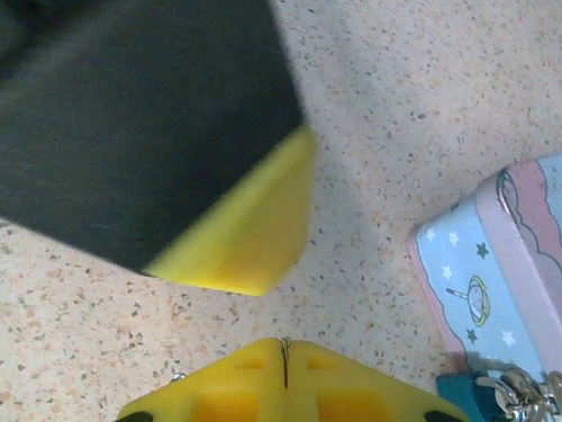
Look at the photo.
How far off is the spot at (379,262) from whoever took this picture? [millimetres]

Maybe 225 mm.

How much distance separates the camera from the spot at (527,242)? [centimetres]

Around 15.9 cm.

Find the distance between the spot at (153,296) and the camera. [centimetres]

19.2 cm or so.

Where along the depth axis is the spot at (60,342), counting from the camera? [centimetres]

17.7 cm.

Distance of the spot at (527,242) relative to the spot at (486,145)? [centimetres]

Looks like 12.8 cm.

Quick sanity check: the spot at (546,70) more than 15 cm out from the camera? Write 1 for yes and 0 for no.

1

